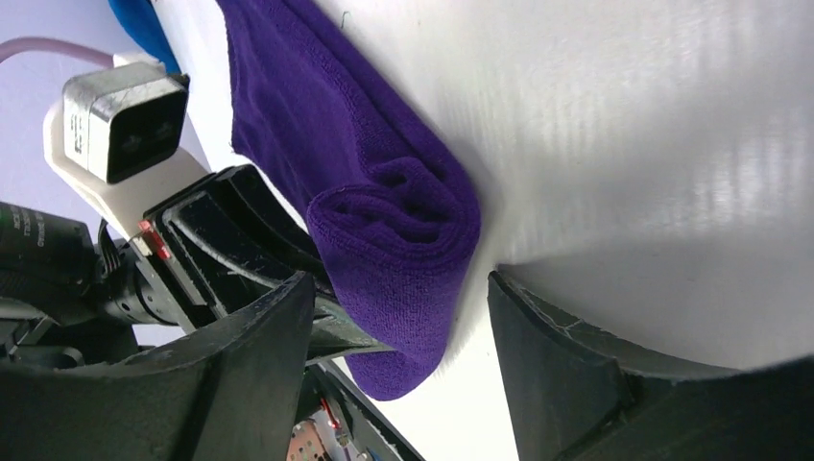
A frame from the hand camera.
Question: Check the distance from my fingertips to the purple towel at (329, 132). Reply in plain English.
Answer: Close to 8.1 centimeters.

